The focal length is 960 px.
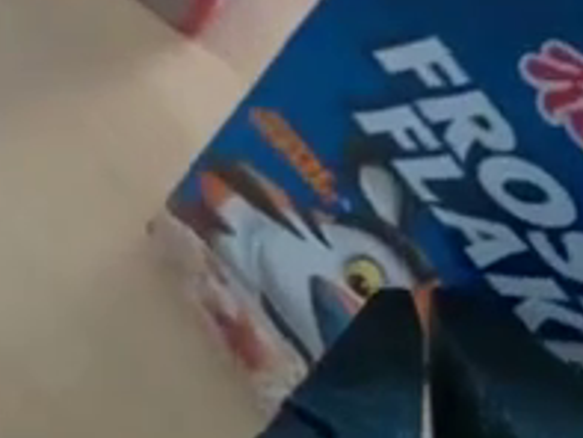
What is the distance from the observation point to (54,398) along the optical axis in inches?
6.68

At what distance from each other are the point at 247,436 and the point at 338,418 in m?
0.106

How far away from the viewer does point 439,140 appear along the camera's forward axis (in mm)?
94

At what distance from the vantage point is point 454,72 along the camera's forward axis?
8.7cm

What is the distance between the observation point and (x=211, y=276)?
163 millimetres

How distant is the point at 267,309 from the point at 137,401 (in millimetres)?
36

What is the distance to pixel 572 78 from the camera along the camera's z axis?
0.077m

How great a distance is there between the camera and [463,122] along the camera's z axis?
90 millimetres

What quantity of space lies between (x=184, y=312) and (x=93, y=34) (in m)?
0.057

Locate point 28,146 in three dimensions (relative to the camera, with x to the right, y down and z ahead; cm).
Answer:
(-4.8, -1.4, 17.8)

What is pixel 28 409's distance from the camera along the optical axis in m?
0.168

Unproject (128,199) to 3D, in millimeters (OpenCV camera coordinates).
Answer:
(-30, -4, 180)

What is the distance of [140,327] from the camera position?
0.176 meters

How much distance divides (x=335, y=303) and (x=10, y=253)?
0.070 metres

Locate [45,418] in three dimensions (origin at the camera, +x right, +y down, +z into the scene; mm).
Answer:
(-42, 34, 169)

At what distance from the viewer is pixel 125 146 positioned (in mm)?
183
